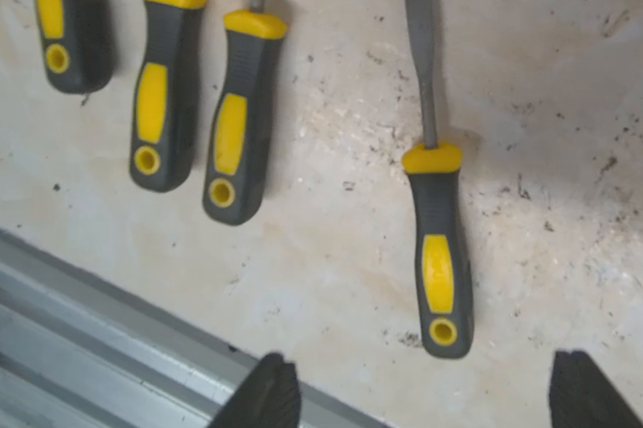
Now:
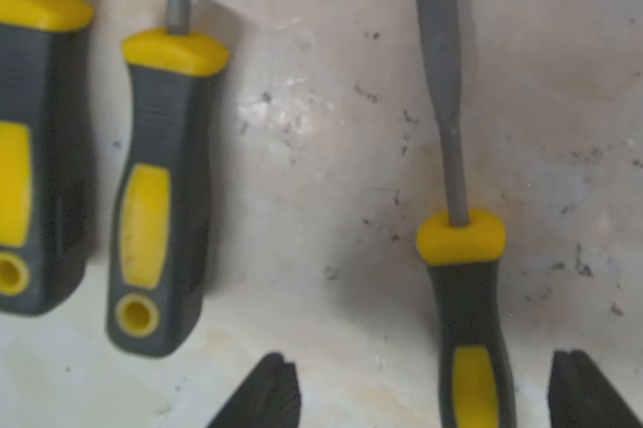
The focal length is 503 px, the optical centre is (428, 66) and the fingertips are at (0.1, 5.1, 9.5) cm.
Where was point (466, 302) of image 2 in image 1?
[432, 202]
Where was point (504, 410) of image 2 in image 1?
[459, 286]
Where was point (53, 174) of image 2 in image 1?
[178, 99]
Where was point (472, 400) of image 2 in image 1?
[436, 274]
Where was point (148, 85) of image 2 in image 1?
[237, 43]
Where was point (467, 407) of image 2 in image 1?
[432, 280]
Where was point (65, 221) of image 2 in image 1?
[183, 131]
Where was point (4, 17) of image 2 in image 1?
out of view
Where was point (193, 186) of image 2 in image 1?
[261, 111]
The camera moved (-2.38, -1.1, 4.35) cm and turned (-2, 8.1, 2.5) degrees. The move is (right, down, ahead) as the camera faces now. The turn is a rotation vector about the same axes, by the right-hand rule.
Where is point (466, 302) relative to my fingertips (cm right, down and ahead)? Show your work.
In image 1: (432, 202)
Lens distortion: small
Corrected for the turn = (432, 202) rotated by (2, -8.1, -2.5) degrees = (366, 186)
Disparity in y = 186 − 302 = -116 px
Pixels from centre = 186 − 66 = 120 px
Depth = (focal length × move down − pixels from centre × move ahead) / disparity = (503 × (-1.1) − 120 × 4.35) / (-116) = (-553.3 − 522) / (-116) = -1075.3 / (-116) = 9.3 cm
Right of the camera ≈ 0.7 cm
Down from the camera ≈ 4.1 cm
Offset = (right, down, depth) − fingertips = (0.7, 4.1, 9.3) − (0.1, 5.1, 9.5) = (0.6, -1.0, -0.2) cm
Is that point where the fingertips would close? yes
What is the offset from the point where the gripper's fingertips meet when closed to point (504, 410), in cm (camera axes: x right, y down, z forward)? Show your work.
In image 1: (459, 286)
Lens distortion: small
Corrected for the turn = (459, 286) rotated by (2, -8.1, -2.5) degrees = (397, 265)
Disparity in y = 265 − 410 = -145 px
Pixels from centre = 265 − 66 = 199 px
Depth = (focal length × move down − pixels from centre × move ahead) / disparity = (503 × (-1.1) − 199 × 4.35) / (-145) = (-553.3 − 865.65) / (-145) = -1418.95 / (-145) = 9.8 cm
Right of the camera ≈ 1.5 cm
Down from the camera ≈ 6.2 cm
Offset = (right, down, depth) − fingertips = (1.5, 6.2, 9.8) − (0.1, 5.1, 9.5) = (1.4, 1.1, 0.3) cm
Is that point where the fingertips would close? maybe
